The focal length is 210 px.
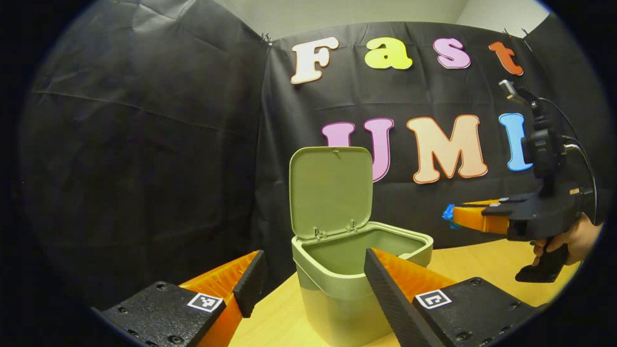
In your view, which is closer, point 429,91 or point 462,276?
point 462,276

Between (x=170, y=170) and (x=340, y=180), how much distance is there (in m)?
0.445

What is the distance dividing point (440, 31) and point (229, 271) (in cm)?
122.5

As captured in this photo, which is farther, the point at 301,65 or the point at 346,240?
the point at 301,65

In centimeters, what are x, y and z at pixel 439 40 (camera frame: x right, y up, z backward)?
(63.7, 72.3, -59.3)

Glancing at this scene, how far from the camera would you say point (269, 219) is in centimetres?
93.5

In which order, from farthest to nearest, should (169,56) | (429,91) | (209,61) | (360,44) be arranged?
(360,44)
(429,91)
(209,61)
(169,56)

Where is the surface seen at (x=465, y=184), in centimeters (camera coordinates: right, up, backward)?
(61.8, -6.0, -60.9)

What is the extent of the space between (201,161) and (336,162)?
43.7 centimetres

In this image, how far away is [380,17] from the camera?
2.605 ft

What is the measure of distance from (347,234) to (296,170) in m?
0.197

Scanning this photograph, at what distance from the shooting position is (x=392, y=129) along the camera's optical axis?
716 millimetres

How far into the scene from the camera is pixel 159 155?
1.355 feet

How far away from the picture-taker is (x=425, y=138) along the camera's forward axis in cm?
66.5

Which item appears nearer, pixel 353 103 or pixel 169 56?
pixel 169 56

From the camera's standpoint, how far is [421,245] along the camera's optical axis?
0.302 metres

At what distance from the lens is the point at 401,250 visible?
354mm

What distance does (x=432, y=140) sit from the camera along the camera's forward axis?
2.148ft

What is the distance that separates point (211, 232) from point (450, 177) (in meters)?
0.901

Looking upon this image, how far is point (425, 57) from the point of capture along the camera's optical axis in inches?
25.25

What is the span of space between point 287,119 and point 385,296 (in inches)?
35.76

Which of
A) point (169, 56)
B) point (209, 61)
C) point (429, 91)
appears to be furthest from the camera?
point (429, 91)

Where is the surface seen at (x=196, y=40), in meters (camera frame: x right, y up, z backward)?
(-0.391, 0.504, -0.451)
